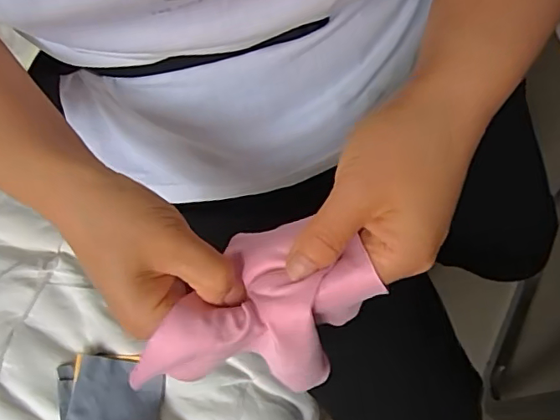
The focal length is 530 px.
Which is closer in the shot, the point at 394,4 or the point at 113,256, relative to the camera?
the point at 113,256

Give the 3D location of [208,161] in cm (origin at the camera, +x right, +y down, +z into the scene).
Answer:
(-5.1, -3.2, 36.4)

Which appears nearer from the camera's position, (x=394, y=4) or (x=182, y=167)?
(x=394, y=4)

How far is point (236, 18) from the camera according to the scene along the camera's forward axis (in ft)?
0.87

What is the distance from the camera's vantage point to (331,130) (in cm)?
35.2

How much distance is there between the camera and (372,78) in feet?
1.14

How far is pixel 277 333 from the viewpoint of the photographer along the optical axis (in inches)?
9.79

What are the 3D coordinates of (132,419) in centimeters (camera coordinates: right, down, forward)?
(-12.7, 18.0, 42.8)

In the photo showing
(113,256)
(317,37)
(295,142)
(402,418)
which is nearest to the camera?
(113,256)

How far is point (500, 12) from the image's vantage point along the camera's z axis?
247 mm

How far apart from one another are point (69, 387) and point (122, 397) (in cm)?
5.0

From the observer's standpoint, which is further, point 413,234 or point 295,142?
point 295,142

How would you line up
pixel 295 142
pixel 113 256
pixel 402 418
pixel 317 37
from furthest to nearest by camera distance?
1. pixel 402 418
2. pixel 295 142
3. pixel 317 37
4. pixel 113 256

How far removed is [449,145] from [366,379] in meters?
0.29

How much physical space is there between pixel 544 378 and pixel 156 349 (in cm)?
100.1

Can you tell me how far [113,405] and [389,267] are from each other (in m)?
0.31

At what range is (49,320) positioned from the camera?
18.29 inches

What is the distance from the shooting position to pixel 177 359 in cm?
24.7

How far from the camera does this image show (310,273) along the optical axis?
0.25 meters

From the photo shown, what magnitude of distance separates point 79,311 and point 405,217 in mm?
347

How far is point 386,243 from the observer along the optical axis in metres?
0.24

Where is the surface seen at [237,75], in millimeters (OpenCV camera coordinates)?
(-27, -78, 316)

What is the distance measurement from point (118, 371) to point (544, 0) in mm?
401
